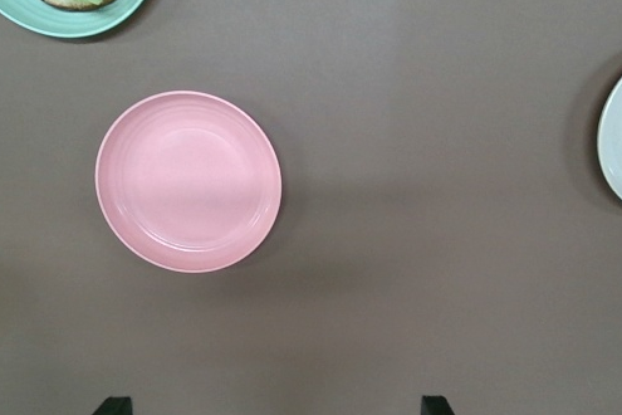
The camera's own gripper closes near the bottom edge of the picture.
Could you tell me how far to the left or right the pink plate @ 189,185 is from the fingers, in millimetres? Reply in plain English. Compared with the fingertips, the pink plate @ 189,185 sits off to the side by 125 millimetres to the left.
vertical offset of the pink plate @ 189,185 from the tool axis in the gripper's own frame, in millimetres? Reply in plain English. The TCP, moving up or down in gripper coordinates to center on the pink plate @ 189,185, needs to go 69 millimetres up.
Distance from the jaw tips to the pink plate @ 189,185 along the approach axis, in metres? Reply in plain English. The fingertips would draw level with the pink plate @ 189,185 after a forward move of 0.387 metres.
